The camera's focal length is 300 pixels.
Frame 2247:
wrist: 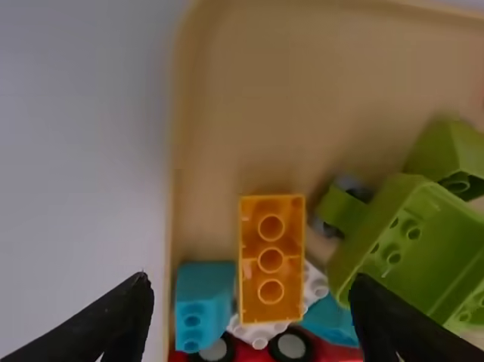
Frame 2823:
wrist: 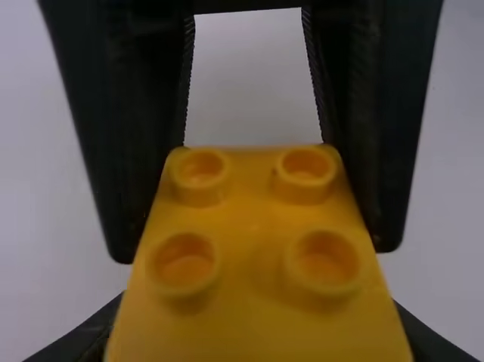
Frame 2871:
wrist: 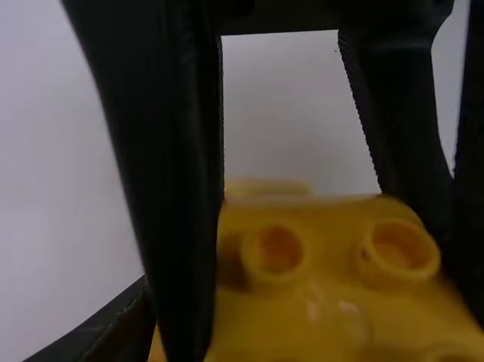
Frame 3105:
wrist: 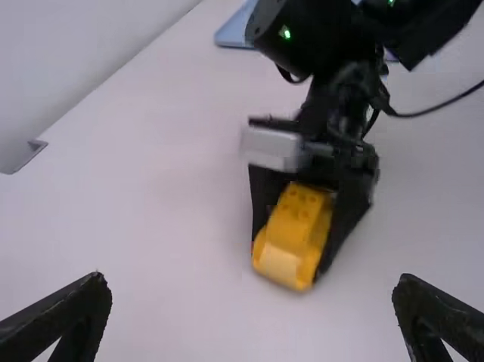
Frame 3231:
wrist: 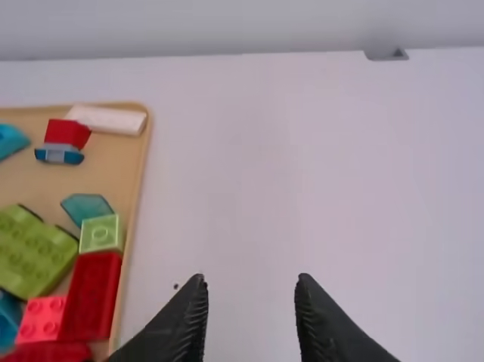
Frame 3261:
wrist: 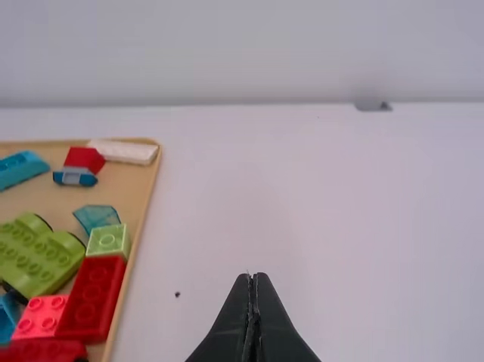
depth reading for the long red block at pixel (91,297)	22.5 cm.
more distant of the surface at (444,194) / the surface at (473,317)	The surface at (444,194).
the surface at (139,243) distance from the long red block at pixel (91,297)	7.5 cm.
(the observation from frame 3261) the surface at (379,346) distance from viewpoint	22.4 cm.
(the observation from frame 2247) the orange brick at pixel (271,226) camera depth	14.7 cm.
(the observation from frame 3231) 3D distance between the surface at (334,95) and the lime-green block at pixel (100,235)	33.4 cm.
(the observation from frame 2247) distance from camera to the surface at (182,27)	12.7 cm.
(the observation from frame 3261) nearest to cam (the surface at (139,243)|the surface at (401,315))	The surface at (401,315).
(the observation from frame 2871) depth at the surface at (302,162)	14.3 cm.
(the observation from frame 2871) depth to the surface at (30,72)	19.7 cm.
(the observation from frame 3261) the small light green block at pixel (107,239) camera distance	26.9 cm.
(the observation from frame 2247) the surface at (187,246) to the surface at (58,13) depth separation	4.4 cm.
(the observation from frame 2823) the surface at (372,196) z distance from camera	4.2 cm.
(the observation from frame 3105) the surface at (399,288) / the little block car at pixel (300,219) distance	14.6 cm.
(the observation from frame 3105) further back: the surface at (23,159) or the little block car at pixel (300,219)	The surface at (23,159).
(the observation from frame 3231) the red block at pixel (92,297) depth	22.6 cm.
